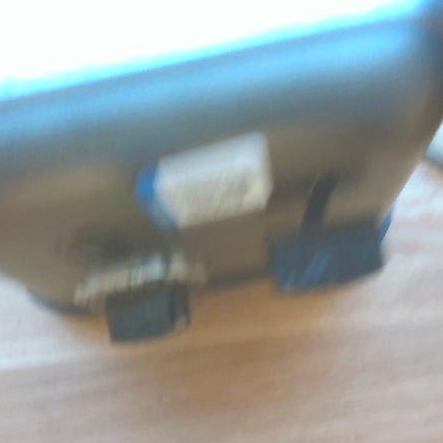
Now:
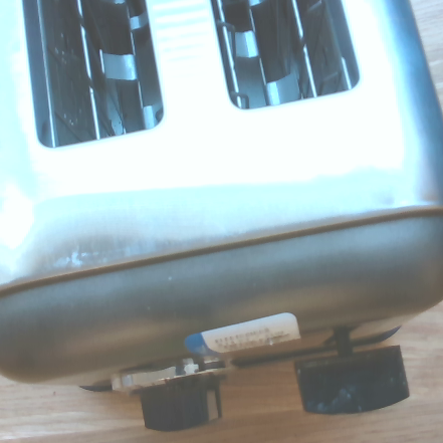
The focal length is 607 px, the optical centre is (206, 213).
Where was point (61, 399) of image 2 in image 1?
[26, 329]
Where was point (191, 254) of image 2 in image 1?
[140, 79]
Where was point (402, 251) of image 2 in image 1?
[375, 72]
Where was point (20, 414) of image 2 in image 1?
out of view
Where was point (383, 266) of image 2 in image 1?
[354, 89]
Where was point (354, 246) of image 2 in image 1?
[322, 67]
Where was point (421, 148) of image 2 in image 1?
out of view
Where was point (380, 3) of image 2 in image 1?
out of view
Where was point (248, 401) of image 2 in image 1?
[224, 326]
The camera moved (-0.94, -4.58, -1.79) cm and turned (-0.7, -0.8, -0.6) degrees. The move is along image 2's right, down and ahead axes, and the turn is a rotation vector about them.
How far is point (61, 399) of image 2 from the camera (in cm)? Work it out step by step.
Match in image 1: (26, 329)
Lens distortion: small
Corrected for the turn = (26, 329) rotated by (0.7, 0.8, 0.6) degrees = (34, 319)
Disparity in y = 319 - 399 = -80 px
Pixels from centre = 319 - 213 = 106 px
Depth = (focal length × move down - pixels from centre × move ahead) / disparity = (607 × (-4.58) - 106 × (-1.79)) / (-80) = (-2780.06 - (-189.74)) / (-80) = -2590.32 / (-80) = 32.4 cm
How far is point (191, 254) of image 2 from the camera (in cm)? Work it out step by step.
Match in image 1: (140, 79)
Lens distortion: small
Corrected for the turn = (140, 79) rotated by (0.7, 0.8, 0.6) degrees = (150, 71)
Disparity in y = 71 - 254 = -183 px
Pixels from centre = 71 - 213 = -142 px
Depth = (focal length × move down - pixels from centre × move ahead) / disparity = (607 × (-4.58) - (-142) × (-1.79)) / (-183) = (-2780.06 - 254.18) / (-183) = -3034.24 / (-183) = 16.6 cm
